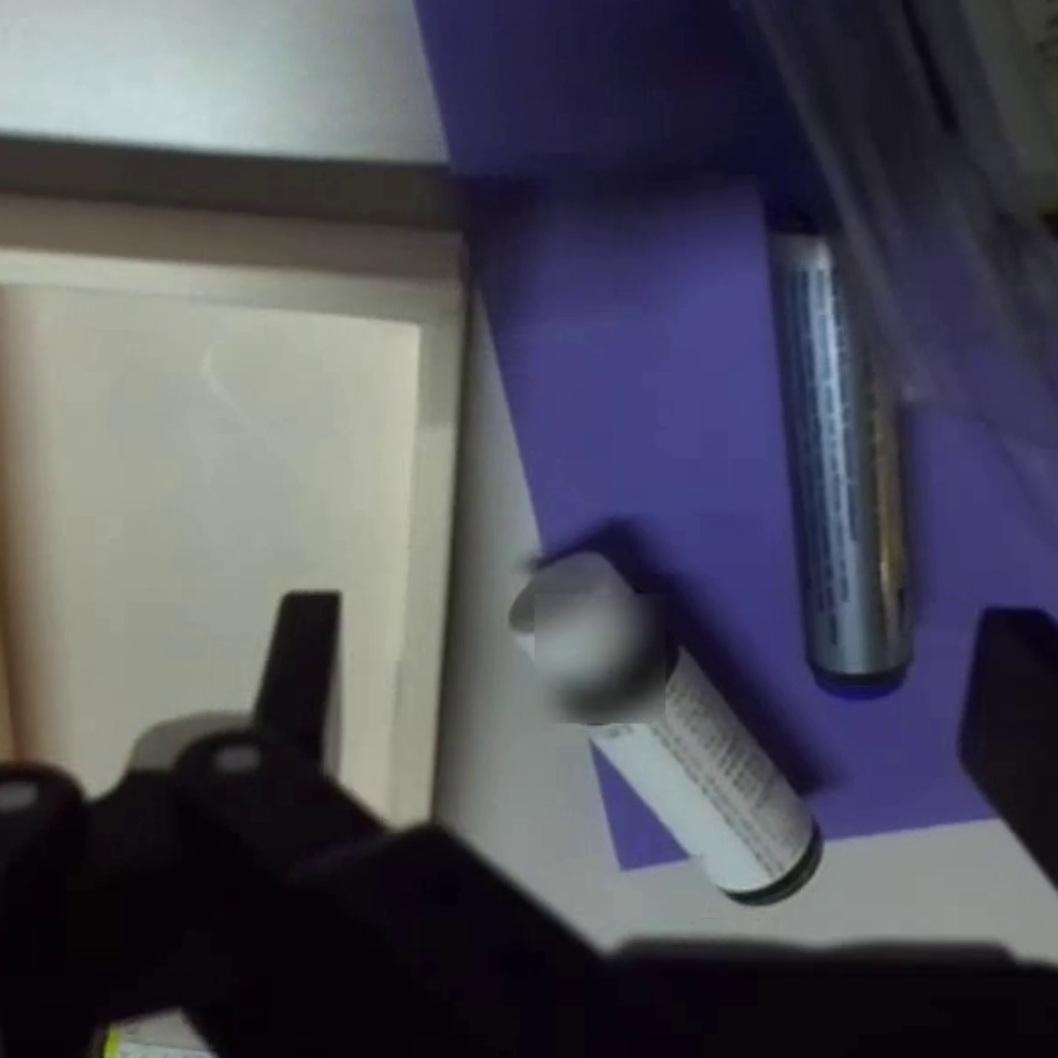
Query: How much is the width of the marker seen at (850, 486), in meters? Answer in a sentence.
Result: In reality, the marker seen at (850, 486) is 0.019 m wide.
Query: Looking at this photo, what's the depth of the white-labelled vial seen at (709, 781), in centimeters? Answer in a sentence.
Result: The white-labelled vial seen at (709, 781) sits 24.1 cm from the camera.
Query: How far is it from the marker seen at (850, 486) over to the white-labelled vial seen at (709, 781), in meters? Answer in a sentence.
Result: Measured in 3D, the distance from the marker seen at (850, 486) to the white-labelled vial seen at (709, 781) is 0.060 m.
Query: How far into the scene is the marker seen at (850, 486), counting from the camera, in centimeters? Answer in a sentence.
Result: The camera is separated from the marker seen at (850, 486) by 22.2 cm.
